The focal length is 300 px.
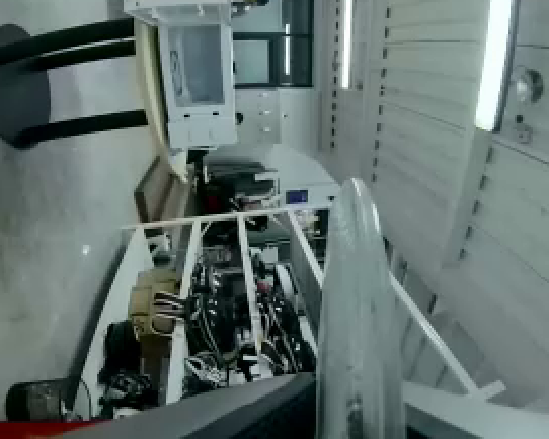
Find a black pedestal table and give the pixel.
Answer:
(39, 85)

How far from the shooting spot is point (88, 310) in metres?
1.880

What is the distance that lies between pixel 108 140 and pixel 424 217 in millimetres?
3287

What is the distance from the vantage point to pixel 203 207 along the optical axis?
5544mm

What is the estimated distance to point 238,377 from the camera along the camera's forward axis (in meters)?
1.646

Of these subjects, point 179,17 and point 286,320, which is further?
point 286,320

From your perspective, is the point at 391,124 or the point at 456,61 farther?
the point at 391,124

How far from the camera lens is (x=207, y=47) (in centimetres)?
104.9

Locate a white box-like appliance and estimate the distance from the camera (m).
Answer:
(185,55), 1.056 m

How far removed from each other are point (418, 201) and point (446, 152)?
74.4 cm

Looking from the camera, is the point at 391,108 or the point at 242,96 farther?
the point at 242,96

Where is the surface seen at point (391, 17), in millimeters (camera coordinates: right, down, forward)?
(1396, -2575, 3264)

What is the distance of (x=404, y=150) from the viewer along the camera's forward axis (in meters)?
3.474

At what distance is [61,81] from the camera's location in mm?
1747

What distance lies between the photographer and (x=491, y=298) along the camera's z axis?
223.2 centimetres

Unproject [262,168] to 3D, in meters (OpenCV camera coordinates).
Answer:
(-0.250, -1.005, 6.057)

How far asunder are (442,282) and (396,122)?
207.3 centimetres

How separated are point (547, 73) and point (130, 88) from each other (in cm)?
377.1

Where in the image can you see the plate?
[353,298]

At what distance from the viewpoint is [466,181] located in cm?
226.7
